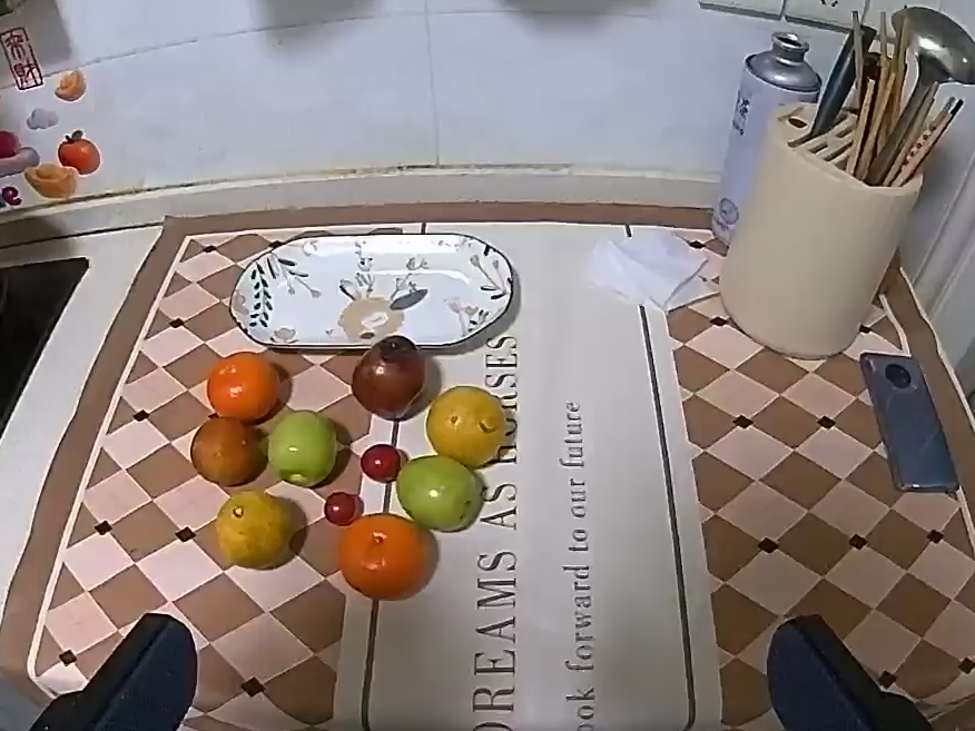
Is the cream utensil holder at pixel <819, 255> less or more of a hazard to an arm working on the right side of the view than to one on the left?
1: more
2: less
1
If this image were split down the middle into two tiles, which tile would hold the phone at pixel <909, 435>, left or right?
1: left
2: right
2
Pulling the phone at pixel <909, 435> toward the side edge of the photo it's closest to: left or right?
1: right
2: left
1
